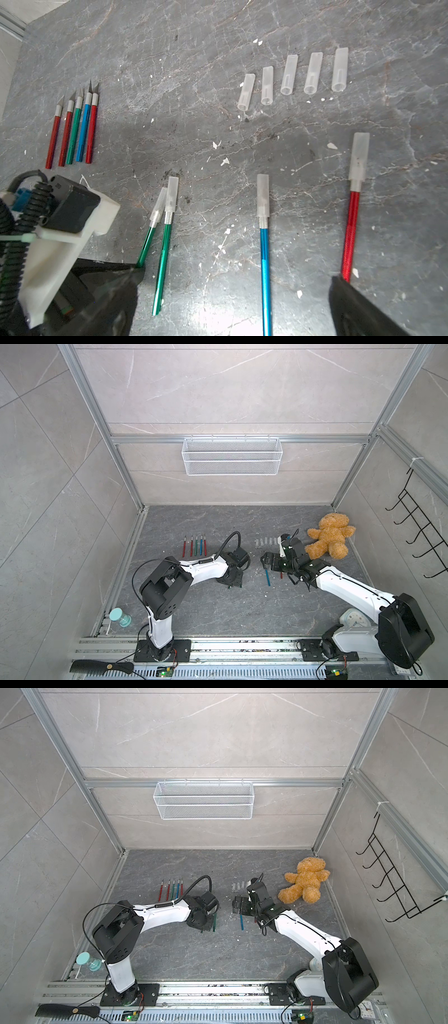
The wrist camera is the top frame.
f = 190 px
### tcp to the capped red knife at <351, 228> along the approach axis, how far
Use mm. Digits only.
66

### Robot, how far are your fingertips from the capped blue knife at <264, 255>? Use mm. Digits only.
97

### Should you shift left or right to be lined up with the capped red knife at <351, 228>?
right

